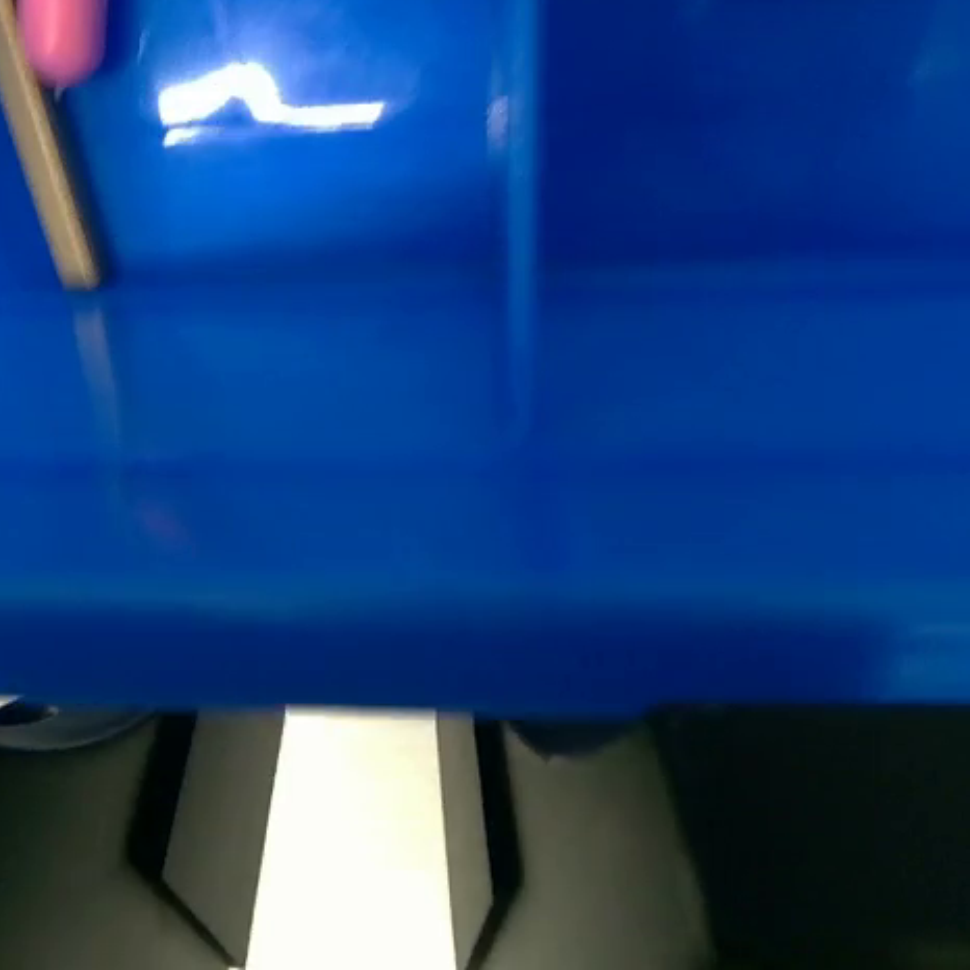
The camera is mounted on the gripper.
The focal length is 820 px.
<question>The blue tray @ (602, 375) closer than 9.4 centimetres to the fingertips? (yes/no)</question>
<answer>yes</answer>
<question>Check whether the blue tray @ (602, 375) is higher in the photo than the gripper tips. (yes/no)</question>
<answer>yes</answer>
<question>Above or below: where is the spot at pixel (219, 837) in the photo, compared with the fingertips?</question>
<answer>below</answer>
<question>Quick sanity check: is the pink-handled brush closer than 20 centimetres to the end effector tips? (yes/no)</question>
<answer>yes</answer>
